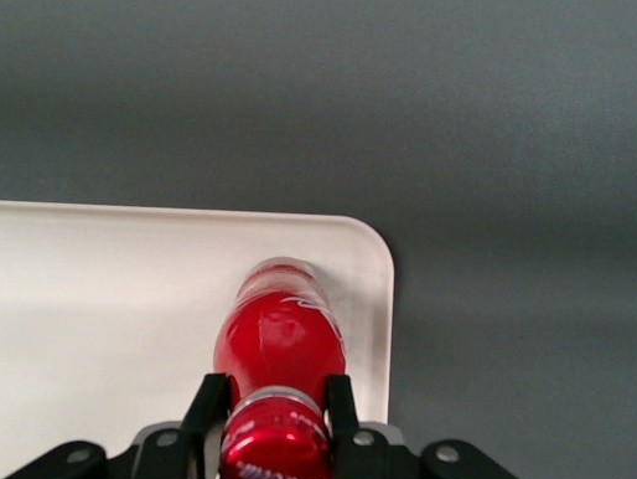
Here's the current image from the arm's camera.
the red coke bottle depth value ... 15 cm
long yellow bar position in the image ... not in this picture
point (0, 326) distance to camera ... 29 cm
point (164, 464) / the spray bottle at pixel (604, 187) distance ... not in this picture
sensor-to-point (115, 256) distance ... 29 cm
